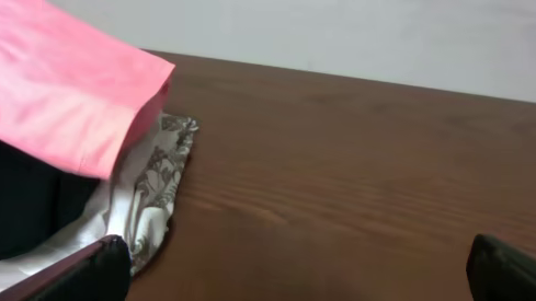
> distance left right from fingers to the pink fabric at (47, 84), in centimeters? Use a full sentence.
The off-center distance of the pink fabric at (47, 84) from the gripper centerline is 15.5 centimeters to the left.
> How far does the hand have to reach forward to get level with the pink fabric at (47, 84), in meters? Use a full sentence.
To be level with the pink fabric at (47, 84), the gripper must still advance 0.142 meters.
